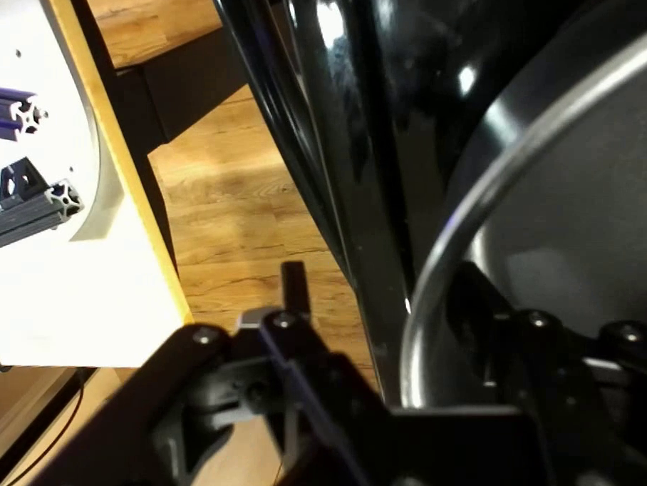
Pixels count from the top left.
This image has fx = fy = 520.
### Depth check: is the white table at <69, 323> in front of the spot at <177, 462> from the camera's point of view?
no

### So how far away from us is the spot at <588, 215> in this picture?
around 188 mm

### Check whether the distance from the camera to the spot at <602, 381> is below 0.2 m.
yes

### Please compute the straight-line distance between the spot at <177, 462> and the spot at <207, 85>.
around 556 mm

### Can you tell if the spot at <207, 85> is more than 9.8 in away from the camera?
yes

